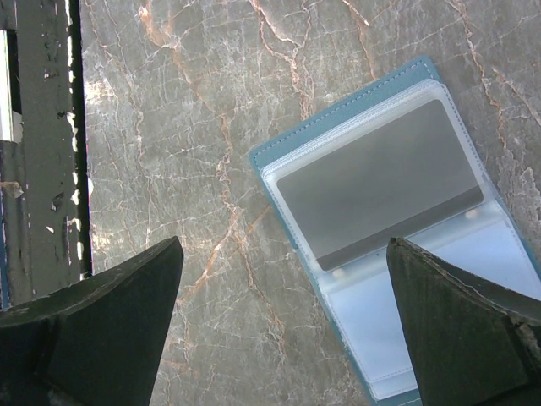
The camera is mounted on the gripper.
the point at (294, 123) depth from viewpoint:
197 mm
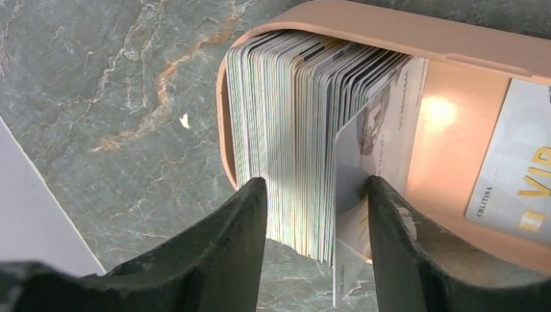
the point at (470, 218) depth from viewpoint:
189 mm
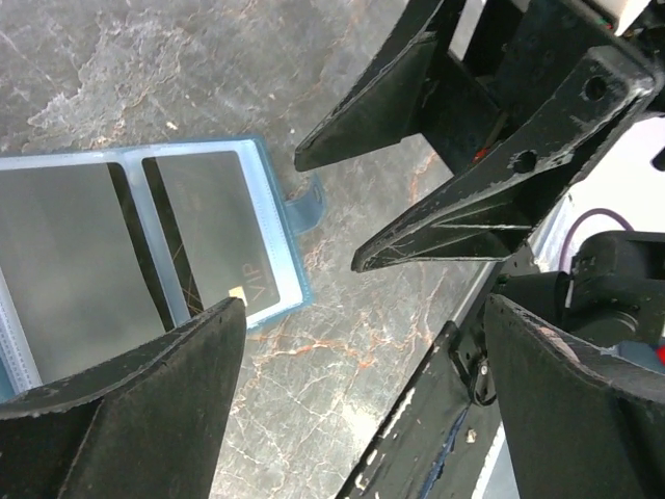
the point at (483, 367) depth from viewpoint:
375 mm
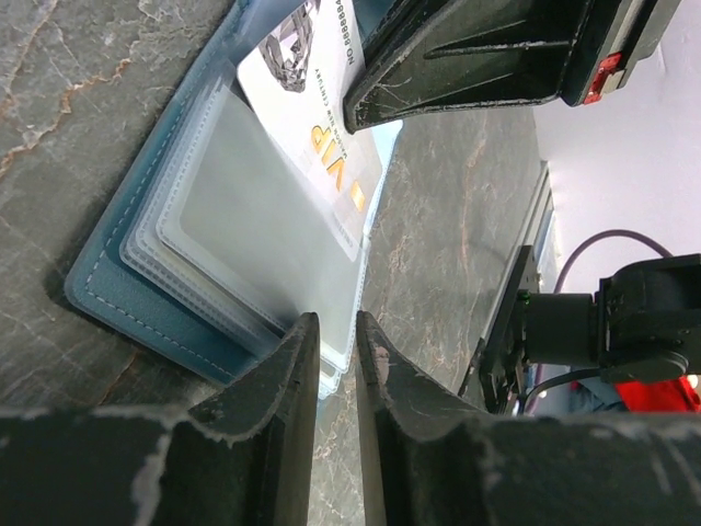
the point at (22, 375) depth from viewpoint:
93 mm
